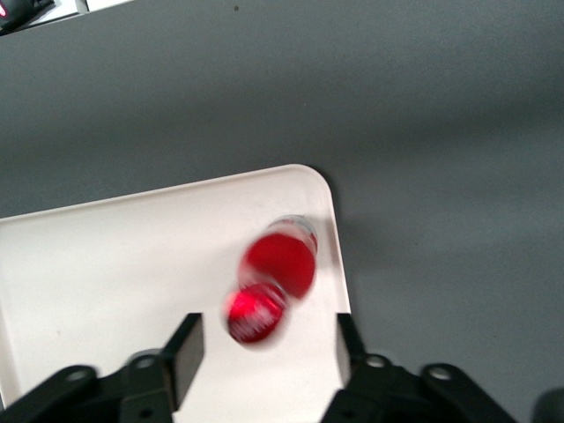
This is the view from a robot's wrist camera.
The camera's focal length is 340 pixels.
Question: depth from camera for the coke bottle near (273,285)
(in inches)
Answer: approximately 6.2 in

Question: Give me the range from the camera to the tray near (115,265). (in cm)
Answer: approximately 34.2 cm

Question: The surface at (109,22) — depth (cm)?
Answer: approximately 32.1 cm

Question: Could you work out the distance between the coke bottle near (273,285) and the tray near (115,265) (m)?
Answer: approximately 0.251 m

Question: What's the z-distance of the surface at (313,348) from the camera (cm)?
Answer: approximately 33.6 cm

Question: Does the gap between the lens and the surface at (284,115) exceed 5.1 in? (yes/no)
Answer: yes

